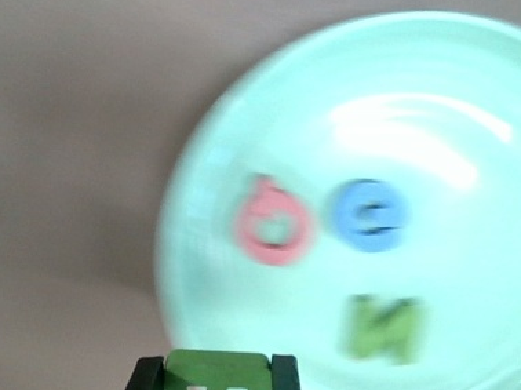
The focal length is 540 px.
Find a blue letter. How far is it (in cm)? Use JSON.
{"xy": [372, 214], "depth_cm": 22.6}
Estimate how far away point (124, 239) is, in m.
0.23
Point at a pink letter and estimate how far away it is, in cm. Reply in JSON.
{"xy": [276, 223], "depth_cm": 22.7}
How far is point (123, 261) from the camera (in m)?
0.24
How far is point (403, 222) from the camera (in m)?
0.23
